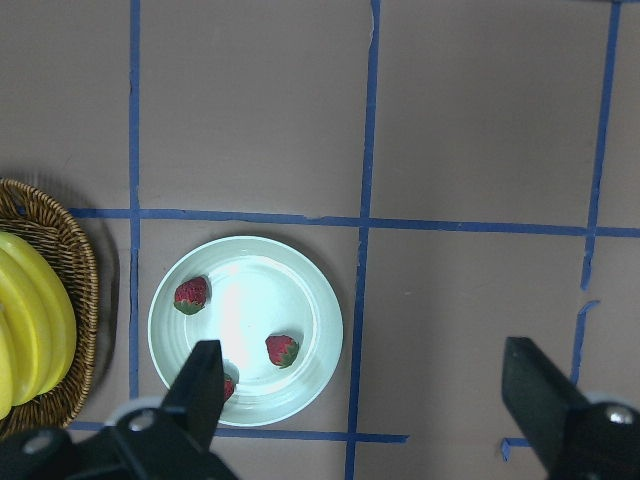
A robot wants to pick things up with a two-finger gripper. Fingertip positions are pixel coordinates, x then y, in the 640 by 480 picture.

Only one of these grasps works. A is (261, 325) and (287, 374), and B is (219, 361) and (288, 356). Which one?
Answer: A

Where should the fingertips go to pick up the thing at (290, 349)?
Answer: [[255, 338], [308, 350]]

